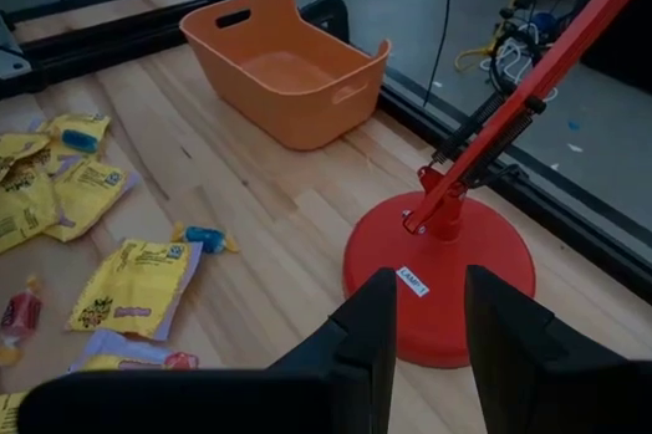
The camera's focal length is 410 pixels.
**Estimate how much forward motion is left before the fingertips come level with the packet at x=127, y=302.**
Approx. 14.7 cm

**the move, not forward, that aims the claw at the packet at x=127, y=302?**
Left 19.1 cm and down 10.4 cm

